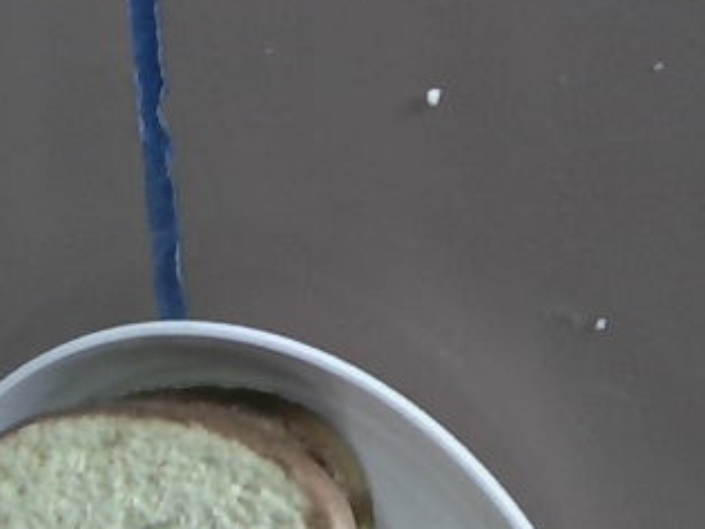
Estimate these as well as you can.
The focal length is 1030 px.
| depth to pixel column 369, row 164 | 0.263 meters |
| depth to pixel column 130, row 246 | 0.289 meters |
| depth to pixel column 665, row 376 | 0.247 meters |
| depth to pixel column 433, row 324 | 0.264 meters |
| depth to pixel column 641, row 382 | 0.249 meters |
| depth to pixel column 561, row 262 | 0.251 meters |
